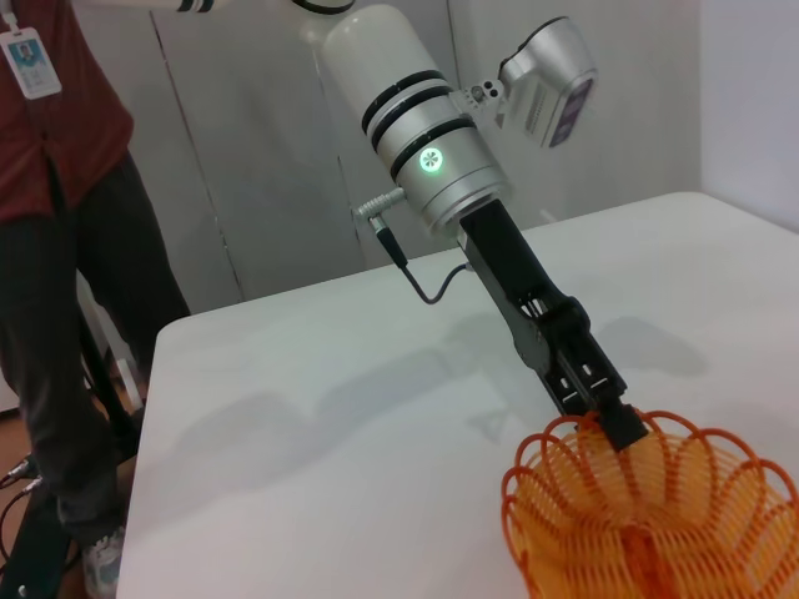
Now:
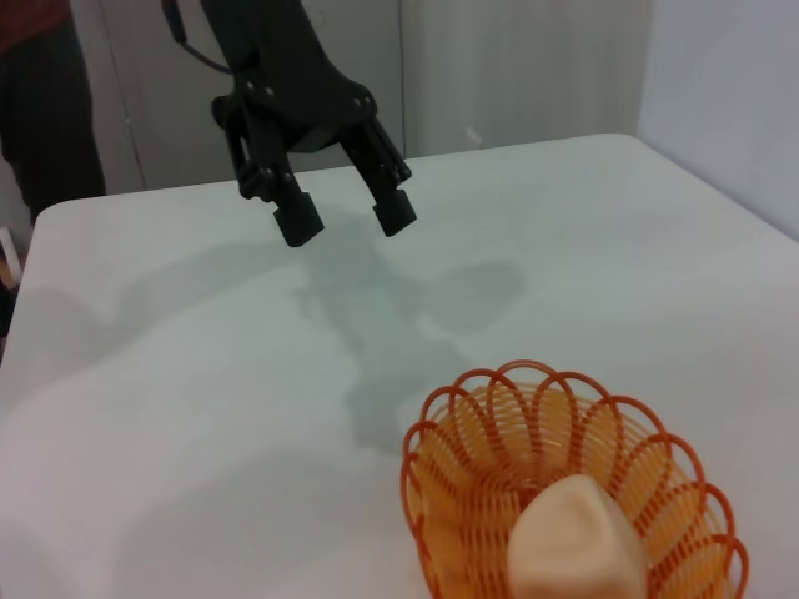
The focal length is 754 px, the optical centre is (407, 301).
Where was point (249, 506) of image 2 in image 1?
[366, 567]
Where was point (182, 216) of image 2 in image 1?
[282, 316]
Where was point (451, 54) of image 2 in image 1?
[515, 143]
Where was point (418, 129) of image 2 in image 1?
hidden
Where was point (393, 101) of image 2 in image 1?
hidden
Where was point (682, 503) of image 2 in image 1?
[780, 523]
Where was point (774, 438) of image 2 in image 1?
out of view
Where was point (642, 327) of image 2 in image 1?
[730, 369]
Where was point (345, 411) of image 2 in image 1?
[446, 474]
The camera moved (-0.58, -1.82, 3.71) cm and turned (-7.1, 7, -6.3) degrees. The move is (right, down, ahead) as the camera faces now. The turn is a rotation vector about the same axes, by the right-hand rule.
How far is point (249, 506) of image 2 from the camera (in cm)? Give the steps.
In image 1: (366, 567)
Lens distortion: small
Corrected for the turn = (366, 567) rotated by (7.1, -7, 6.3) degrees = (252, 458)
Shift in y = 458 - 506 = -48 px
Pixels from centre = 458 - 301 = 157 px
Depth = (focal length * move down - pixels from centre * move ahead) / shift = (754 * (-1.82) - 157 * 3.71) / (-48) = (-1372.28 - 582.47) / (-48) = -1954.75 / (-48) = 40.7 cm
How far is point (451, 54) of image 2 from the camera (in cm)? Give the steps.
In image 1: (515, 143)
Lens distortion: small
Corrected for the turn = (515, 143) rotated by (7.1, -7, 6.3) degrees = (446, 53)
Shift in x = 446 - 451 = -5 px, too small to triangulate
Depth: about 162.0 cm
